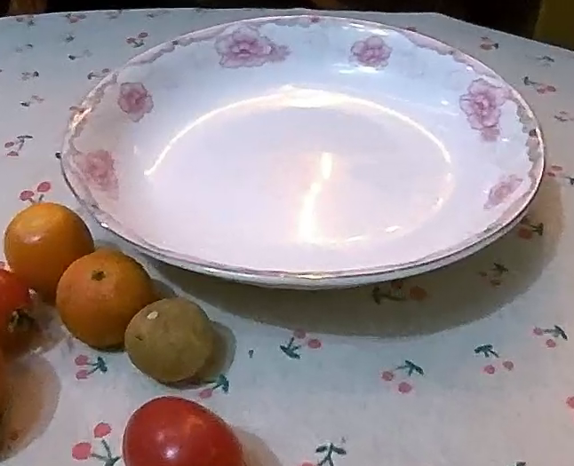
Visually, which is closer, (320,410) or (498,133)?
(320,410)

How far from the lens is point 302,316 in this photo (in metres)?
0.21

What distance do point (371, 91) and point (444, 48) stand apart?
0.131ft

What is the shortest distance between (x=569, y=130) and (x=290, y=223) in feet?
0.52

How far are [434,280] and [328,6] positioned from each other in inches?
9.92

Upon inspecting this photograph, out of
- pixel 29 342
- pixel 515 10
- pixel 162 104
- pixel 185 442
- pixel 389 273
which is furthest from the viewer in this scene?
pixel 515 10

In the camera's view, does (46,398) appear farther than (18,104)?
No

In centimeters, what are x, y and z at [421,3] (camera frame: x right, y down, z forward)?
(9.8, -16.8, 45.1)

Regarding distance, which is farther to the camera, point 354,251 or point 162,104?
point 162,104

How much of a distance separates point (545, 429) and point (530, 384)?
0.055ft

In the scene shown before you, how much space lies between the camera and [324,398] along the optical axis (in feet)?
0.62

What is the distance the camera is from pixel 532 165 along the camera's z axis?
222mm

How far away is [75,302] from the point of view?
19.5cm

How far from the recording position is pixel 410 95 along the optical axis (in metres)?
0.29

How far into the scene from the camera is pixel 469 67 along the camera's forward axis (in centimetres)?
27.8

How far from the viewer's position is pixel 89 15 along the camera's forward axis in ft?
1.34

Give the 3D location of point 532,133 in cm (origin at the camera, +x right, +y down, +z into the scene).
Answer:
(9.3, -4.0, 23.7)

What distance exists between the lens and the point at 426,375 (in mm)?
194

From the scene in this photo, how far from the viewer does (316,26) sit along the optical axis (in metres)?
0.31

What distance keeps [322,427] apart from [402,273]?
0.05 meters

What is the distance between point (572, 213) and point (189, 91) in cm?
17.4

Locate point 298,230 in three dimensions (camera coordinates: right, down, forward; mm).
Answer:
(4, -1, 235)

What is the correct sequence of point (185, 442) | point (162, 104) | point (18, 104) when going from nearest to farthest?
point (185, 442), point (162, 104), point (18, 104)
